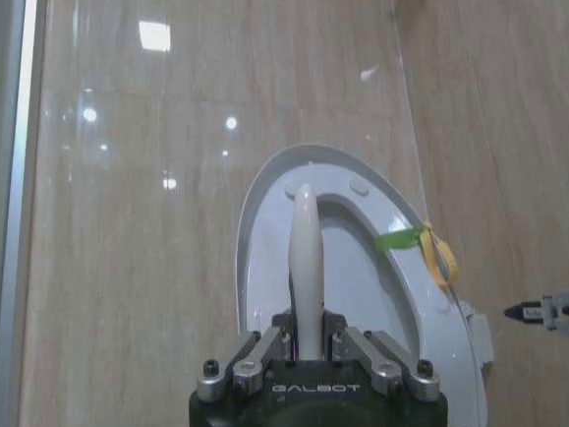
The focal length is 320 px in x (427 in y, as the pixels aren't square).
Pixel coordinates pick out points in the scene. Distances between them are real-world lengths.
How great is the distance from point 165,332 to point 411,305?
1.741ft

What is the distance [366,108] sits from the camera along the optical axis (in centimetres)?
103.6

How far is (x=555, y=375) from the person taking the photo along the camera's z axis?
2.094 ft

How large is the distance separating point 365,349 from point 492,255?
809 millimetres

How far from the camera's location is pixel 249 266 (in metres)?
0.497

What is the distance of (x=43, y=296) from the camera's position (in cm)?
68.0

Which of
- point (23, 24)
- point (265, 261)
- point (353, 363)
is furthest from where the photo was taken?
point (23, 24)

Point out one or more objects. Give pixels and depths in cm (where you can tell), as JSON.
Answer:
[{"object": "lid", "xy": [371, 277], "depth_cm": 59.9}, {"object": "handle", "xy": [305, 249]}]

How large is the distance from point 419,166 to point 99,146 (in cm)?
92.6

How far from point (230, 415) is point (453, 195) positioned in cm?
94.2

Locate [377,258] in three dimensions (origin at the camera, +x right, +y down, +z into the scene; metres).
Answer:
(0.179, 0.064, 0.603)

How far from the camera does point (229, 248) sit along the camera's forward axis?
2.670 feet

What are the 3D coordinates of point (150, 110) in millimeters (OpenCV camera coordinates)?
(-351, -202, 847)

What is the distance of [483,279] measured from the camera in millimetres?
802

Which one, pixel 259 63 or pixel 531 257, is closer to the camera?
pixel 531 257

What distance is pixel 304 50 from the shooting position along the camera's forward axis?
1.040 metres

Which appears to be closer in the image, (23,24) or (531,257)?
(531,257)

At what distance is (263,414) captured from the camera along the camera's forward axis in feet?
0.343
